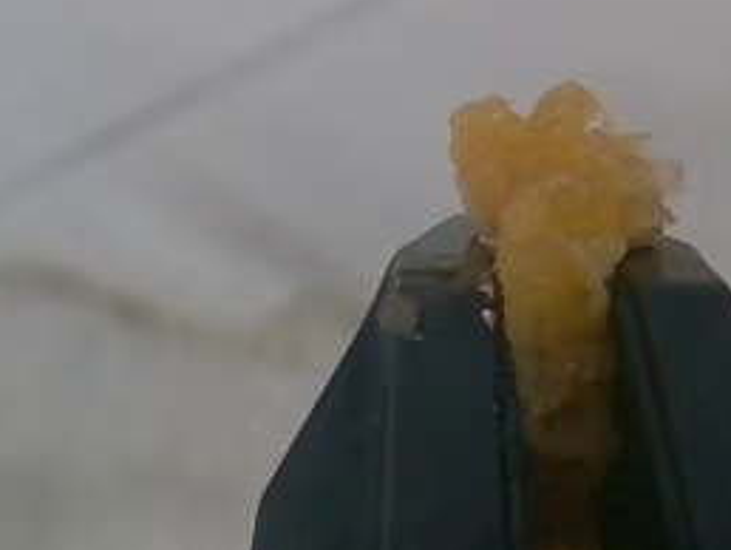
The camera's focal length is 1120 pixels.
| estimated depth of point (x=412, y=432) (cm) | 7 |
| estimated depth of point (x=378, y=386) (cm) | 7 |
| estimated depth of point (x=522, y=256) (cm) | 8 |
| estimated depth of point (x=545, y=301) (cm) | 8 |
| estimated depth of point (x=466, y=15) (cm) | 29 |
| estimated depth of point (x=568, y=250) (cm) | 8 |
